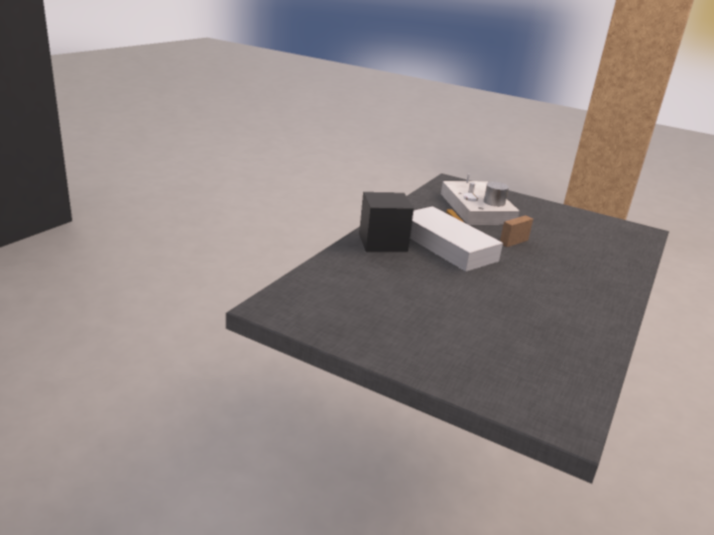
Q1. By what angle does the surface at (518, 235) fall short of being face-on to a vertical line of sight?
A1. roughly 90 degrees

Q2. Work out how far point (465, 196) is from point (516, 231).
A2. roughly 0.16 m

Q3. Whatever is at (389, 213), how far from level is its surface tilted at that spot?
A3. roughly 89 degrees

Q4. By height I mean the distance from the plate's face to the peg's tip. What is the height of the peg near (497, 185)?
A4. roughly 0.04 m

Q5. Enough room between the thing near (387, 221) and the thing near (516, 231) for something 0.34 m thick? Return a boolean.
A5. false

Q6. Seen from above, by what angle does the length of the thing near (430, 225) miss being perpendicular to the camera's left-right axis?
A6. roughly 39 degrees

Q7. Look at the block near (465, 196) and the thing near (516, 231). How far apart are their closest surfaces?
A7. roughly 0.06 m

